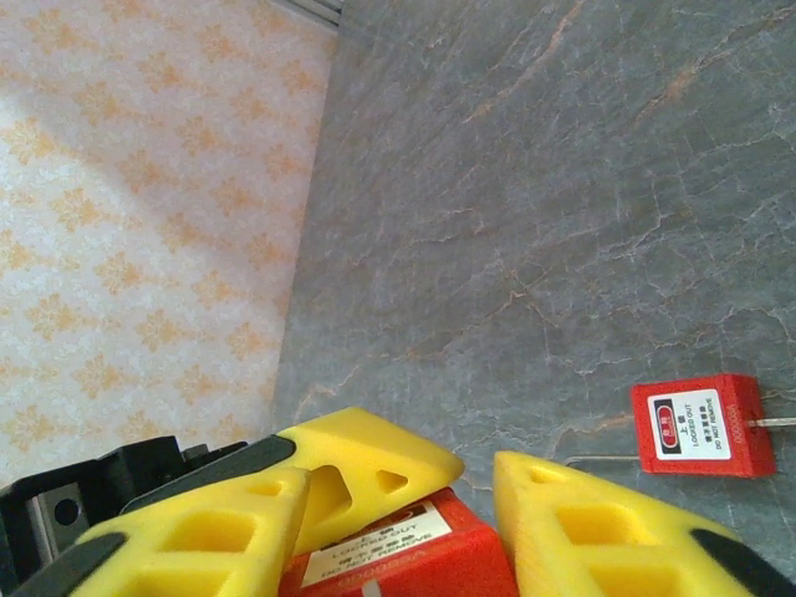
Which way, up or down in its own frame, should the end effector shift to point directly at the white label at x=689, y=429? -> The gripper should go down.
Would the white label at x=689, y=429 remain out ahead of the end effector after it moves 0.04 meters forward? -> Yes.
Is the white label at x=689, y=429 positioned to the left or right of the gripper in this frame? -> I'm going with right.
